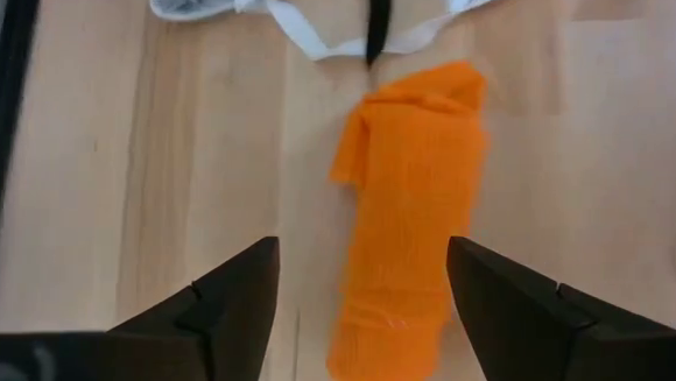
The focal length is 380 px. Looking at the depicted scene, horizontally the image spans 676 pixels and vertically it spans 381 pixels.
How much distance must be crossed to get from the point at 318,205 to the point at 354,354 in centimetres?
7.0

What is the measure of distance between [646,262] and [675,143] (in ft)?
0.18

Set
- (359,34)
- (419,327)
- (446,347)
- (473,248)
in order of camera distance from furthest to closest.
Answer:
1. (359,34)
2. (446,347)
3. (419,327)
4. (473,248)

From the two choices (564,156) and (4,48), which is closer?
(564,156)

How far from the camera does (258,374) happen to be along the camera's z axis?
0.284 feet

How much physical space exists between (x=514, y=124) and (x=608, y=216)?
58 millimetres

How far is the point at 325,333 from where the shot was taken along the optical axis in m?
0.17

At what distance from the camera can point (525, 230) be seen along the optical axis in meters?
0.17

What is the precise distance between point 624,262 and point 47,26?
0.32 m

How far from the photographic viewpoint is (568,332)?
0.196 ft

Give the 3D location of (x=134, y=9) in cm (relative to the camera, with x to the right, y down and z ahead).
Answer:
(-11.3, -10.1, 21.1)

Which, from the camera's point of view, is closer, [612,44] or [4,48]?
[612,44]

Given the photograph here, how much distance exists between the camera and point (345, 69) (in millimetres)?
193

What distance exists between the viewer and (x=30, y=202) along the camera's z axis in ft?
0.63

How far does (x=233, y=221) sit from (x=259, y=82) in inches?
2.86

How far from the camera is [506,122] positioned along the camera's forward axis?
180 mm

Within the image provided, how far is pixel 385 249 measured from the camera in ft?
0.45

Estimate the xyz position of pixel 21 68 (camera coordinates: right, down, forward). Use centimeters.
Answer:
(-17.6, -6.8, 20.9)

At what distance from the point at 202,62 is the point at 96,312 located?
0.14m

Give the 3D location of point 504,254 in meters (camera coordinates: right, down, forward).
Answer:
(0.074, 0.028, 0.168)

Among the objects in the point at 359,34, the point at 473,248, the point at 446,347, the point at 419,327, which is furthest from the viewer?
the point at 359,34

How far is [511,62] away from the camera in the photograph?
0.608 feet
